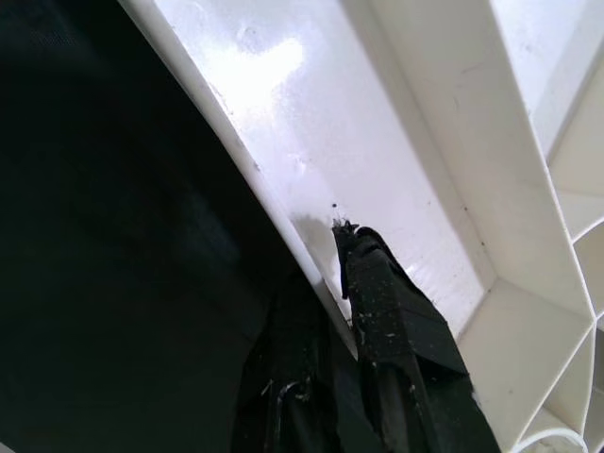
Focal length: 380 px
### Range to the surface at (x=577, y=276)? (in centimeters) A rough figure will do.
16

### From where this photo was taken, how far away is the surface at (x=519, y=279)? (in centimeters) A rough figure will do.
19

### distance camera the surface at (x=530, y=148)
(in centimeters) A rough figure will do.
12

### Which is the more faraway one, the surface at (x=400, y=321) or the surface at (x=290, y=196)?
surface at (x=290, y=196)

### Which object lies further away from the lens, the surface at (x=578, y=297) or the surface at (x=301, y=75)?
surface at (x=578, y=297)

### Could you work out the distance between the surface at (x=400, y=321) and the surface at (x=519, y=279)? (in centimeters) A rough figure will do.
15

